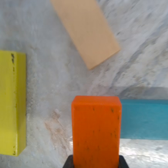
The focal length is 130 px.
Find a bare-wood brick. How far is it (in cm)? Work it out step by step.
Pixel: (84, 21)
Edges: (67, 32), (102, 12)
Span in pixels = √((102 - 67)² + (32 - 12)²) = 40 px
Real span ≈ 3.0 cm
Depth = focal length · real span / span in pixels = 130 · 3.0 / 40 = 9.8 cm
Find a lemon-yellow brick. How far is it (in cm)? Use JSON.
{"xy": [5, 101], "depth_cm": 11.2}
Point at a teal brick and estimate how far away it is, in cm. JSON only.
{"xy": [148, 119], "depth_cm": 10.6}
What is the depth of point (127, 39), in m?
0.111
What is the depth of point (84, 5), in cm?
9.6
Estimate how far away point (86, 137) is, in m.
0.078
